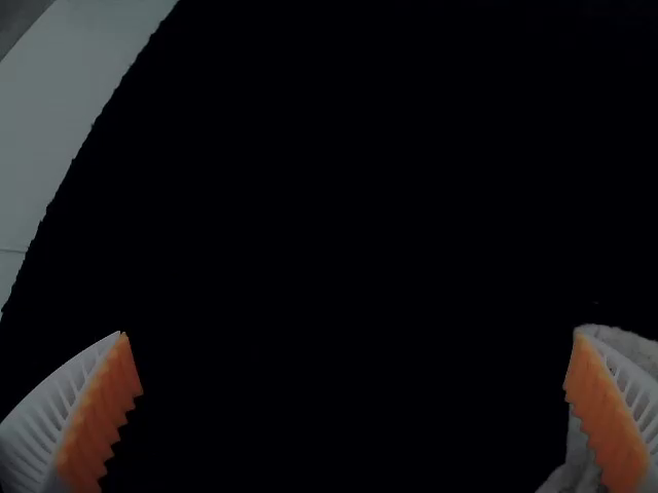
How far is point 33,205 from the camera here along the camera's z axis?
32.3cm

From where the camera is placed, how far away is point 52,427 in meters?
0.079

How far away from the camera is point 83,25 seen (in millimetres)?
478

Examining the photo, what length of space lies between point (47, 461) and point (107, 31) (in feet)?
1.659

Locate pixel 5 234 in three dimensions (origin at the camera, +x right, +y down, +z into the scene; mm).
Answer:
(-236, -15, 307)

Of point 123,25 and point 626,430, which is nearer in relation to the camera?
point 626,430

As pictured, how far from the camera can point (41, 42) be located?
46.5 centimetres

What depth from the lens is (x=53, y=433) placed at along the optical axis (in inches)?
3.08

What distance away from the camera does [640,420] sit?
8.8 cm

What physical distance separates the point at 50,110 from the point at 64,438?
40.0 centimetres

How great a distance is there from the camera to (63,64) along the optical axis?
0.432 meters

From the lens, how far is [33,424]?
0.256 feet

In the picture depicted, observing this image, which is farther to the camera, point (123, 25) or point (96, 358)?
point (123, 25)

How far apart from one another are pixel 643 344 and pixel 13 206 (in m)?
0.399

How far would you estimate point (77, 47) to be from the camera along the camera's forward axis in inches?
17.66

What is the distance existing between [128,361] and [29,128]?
369mm

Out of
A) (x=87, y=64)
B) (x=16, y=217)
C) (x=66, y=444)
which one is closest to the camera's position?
(x=66, y=444)

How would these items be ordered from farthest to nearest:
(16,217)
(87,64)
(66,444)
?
(87,64) → (16,217) → (66,444)

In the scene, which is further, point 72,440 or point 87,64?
point 87,64

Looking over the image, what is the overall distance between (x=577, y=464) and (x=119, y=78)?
42.4 centimetres

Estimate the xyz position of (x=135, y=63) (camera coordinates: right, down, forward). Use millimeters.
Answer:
(-181, -156, 400)

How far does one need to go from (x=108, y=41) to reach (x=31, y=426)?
0.476 metres

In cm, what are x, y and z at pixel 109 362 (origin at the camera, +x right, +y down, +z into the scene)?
(-4.8, 2.0, 9.8)
